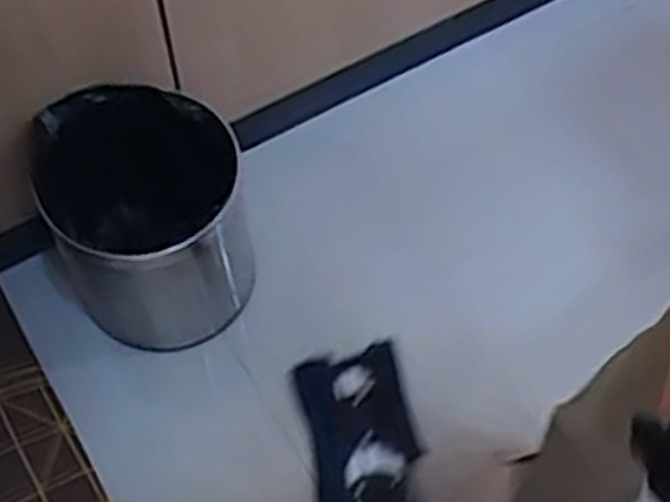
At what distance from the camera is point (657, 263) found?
151.7cm

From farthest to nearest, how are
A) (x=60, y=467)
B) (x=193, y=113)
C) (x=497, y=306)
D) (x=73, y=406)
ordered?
(x=497, y=306)
(x=73, y=406)
(x=193, y=113)
(x=60, y=467)

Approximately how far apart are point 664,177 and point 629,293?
19.1 centimetres

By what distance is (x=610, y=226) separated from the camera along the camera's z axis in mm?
1504

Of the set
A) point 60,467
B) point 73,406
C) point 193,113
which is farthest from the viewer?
point 73,406

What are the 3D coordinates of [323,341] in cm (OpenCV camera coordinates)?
(-1.5, 12.0, 132.9)

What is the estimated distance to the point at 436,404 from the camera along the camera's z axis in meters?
1.405

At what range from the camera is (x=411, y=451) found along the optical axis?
47.31 inches

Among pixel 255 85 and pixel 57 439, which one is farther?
pixel 255 85

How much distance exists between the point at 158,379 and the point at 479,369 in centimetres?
46.6

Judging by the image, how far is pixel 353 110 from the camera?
1.411 m

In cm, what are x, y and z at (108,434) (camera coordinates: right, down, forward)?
(-28.1, 22.8, 125.0)

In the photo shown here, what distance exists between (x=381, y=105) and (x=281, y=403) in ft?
1.478

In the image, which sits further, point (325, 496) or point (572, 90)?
point (572, 90)

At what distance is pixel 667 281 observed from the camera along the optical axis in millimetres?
1509

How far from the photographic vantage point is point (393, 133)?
141.8 centimetres

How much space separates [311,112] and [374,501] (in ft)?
1.807

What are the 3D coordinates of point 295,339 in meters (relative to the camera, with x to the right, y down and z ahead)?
(-0.052, 0.115, 1.299)

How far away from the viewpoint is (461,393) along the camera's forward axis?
1.423 m

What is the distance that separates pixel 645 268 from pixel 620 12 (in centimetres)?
39.6

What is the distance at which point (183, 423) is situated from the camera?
1.262 metres

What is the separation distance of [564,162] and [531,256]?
15.6cm

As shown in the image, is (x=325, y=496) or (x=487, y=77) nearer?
(x=325, y=496)
